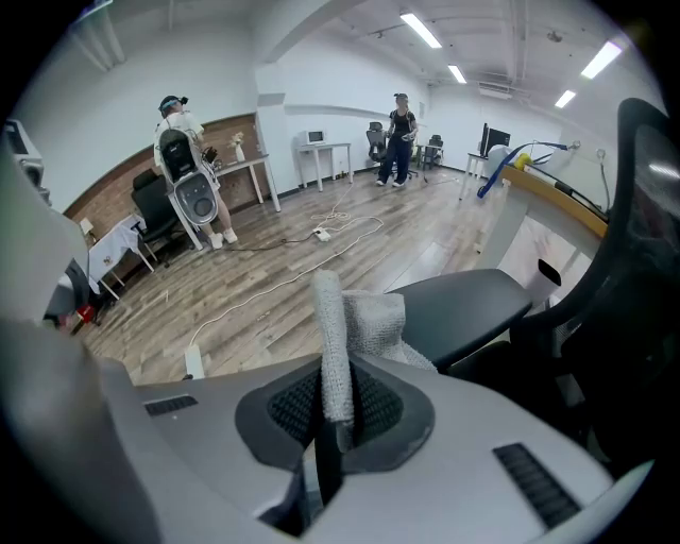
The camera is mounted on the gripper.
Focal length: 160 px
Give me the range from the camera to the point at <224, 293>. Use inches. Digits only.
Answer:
40.6
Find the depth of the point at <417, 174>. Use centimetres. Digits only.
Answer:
336.9
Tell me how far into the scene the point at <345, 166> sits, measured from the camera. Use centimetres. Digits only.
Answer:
316.0
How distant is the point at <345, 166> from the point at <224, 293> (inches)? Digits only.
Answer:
135.4
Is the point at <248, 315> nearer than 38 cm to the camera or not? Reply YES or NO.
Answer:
NO.
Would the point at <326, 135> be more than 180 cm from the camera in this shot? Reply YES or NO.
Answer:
YES.
